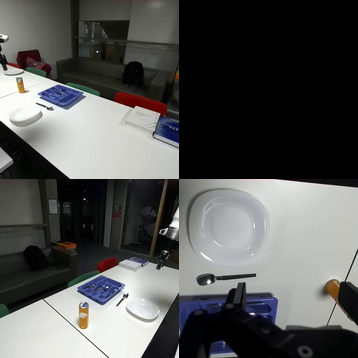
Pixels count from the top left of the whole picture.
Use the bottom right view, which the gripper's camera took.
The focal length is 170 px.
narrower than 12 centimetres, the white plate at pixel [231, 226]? No
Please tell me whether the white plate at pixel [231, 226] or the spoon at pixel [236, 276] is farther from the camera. The spoon
